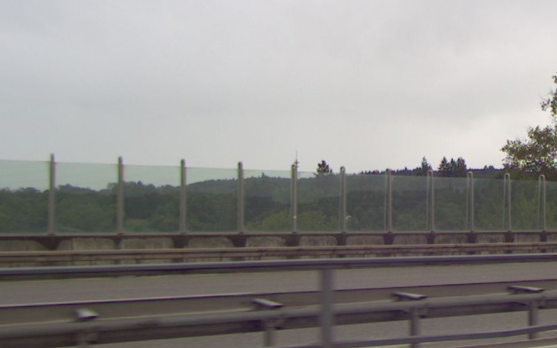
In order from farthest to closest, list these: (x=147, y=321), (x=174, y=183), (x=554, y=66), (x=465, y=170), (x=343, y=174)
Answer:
(x=554, y=66) → (x=465, y=170) → (x=343, y=174) → (x=174, y=183) → (x=147, y=321)

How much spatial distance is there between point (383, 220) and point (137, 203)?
931 cm

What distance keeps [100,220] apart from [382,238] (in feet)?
33.7

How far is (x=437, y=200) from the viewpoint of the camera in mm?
28370

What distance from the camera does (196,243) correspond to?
982 inches

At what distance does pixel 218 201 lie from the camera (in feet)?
83.3

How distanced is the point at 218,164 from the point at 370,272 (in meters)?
8.22

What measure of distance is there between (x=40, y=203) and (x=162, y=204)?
3.63 meters

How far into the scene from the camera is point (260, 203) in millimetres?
25857

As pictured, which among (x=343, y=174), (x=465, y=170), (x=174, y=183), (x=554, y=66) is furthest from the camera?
(x=554, y=66)

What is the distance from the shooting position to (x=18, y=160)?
2355cm

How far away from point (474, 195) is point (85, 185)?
15251 mm

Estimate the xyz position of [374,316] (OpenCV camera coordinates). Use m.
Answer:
(0.88, 1.26, 6.27)

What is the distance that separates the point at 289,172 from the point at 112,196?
6.15 m

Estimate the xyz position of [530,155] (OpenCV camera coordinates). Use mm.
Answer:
(24476, -1824, 64185)

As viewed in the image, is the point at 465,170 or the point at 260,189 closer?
the point at 260,189

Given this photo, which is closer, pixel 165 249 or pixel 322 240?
pixel 165 249

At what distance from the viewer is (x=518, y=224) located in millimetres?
29438

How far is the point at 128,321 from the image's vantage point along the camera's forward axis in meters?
5.16

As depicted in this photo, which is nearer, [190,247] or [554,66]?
[190,247]

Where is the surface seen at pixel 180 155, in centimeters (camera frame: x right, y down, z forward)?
(-325, -58, 2513)

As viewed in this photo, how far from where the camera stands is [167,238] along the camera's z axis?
24586 mm

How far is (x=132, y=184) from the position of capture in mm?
24478
